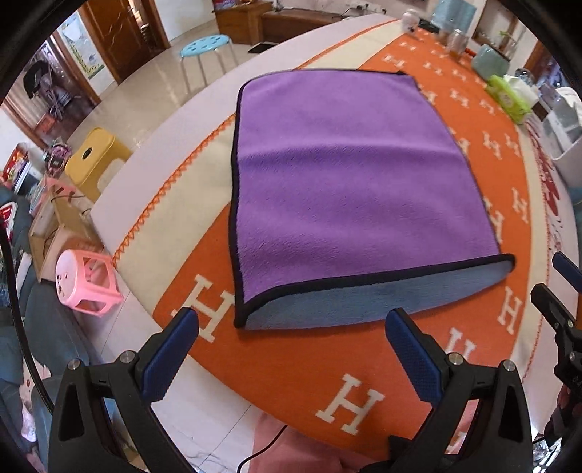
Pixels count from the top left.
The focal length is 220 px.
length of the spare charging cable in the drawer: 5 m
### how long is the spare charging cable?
The spare charging cable is 5 m long.

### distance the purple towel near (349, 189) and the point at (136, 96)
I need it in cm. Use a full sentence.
The distance from the purple towel near (349, 189) to the point at (136, 96) is 244.6 centimetres.

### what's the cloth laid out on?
It's on a table covered with a patterned tablecloth.

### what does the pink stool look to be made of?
It looks like plastic.

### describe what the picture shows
A fisheye view of a purple cloth with dark edging, one edge folded to show a grey-blue underside, on an orange and cream tablecloth, with black gripper fingers in front and small stools on the floor to the left.

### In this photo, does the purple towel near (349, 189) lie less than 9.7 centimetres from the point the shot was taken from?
no

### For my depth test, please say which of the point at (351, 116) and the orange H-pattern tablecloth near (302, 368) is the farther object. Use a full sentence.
Of the point at (351, 116) and the orange H-pattern tablecloth near (302, 368), the one farther from the camera is the point at (351, 116).

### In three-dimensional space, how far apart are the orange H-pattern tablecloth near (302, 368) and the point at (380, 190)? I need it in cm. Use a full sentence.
The real-world distance between the orange H-pattern tablecloth near (302, 368) and the point at (380, 190) is approximately 17.2 centimetres.

